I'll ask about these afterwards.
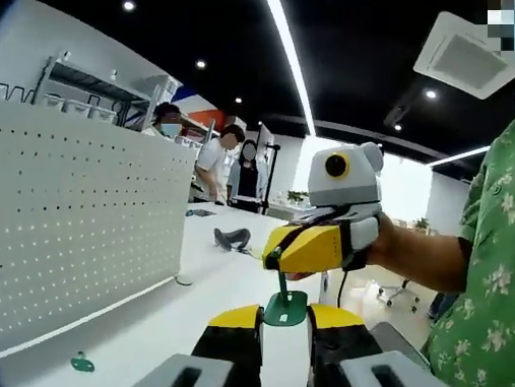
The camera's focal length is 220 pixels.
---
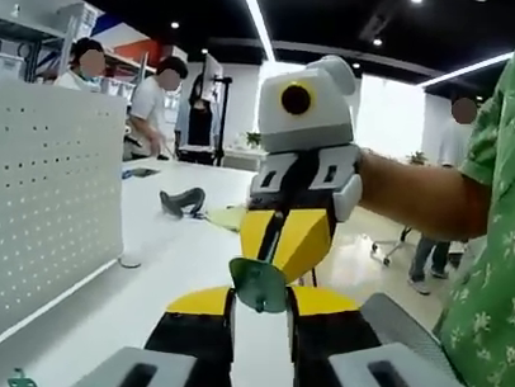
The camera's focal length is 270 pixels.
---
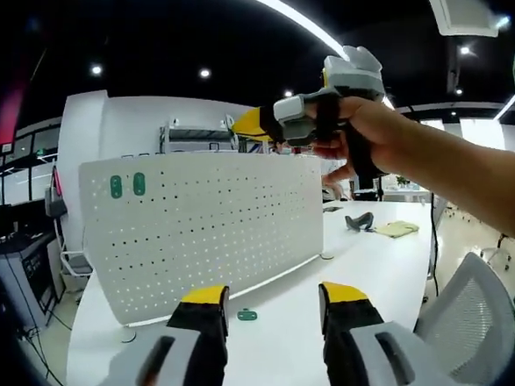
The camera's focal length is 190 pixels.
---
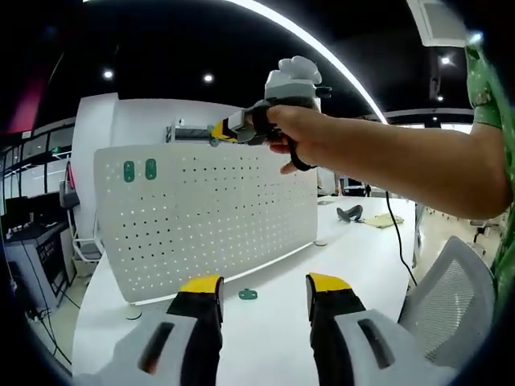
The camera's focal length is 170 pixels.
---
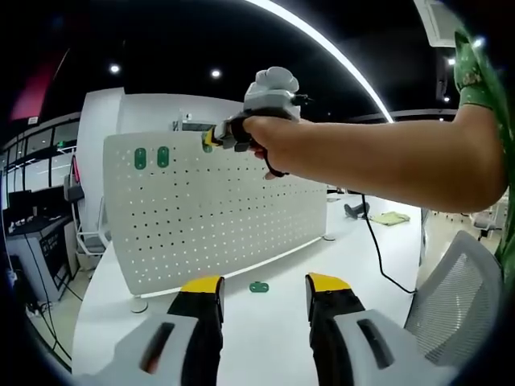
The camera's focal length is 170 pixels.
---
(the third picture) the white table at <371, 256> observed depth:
22.1in
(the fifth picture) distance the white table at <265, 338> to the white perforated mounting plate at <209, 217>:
11.2in
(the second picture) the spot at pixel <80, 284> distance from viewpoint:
17.0in
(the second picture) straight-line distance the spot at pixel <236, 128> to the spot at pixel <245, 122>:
9.4in
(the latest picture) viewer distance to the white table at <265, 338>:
8.4in
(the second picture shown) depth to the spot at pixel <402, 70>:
185.2in
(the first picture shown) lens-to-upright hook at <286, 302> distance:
4.3in
